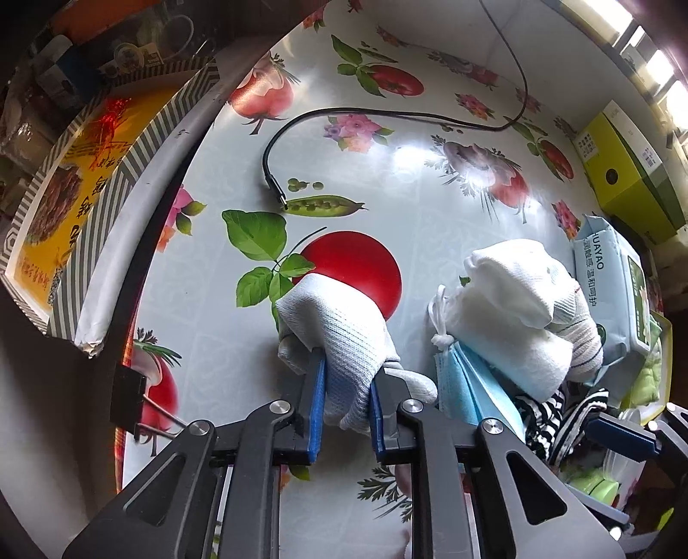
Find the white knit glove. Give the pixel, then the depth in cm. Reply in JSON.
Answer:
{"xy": [339, 330], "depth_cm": 10.8}

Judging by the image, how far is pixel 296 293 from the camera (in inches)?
4.98

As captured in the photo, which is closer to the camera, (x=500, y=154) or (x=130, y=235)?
(x=130, y=235)

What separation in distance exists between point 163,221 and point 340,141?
0.542ft

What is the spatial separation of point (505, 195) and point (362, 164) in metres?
0.137

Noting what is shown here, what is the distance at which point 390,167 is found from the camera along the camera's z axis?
19.2 centimetres

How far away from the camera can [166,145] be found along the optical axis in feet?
0.621

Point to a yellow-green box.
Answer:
(627, 172)

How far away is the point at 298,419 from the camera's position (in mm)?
76

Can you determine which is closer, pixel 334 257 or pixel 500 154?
pixel 334 257

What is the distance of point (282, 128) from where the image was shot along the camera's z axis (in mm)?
186

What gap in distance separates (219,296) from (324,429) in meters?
0.104

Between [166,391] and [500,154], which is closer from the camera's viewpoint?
[166,391]

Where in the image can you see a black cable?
(388,112)

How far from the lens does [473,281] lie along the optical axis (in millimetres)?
140

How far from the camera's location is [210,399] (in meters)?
0.138

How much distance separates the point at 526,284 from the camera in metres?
0.113

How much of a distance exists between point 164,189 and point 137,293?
0.097 metres

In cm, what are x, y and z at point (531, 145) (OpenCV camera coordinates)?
(24.2, -18.2, 23.6)

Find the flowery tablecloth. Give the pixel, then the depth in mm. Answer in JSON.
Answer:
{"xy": [388, 172], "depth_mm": 190}

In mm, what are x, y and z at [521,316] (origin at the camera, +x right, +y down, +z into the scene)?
(100, 16, 122)
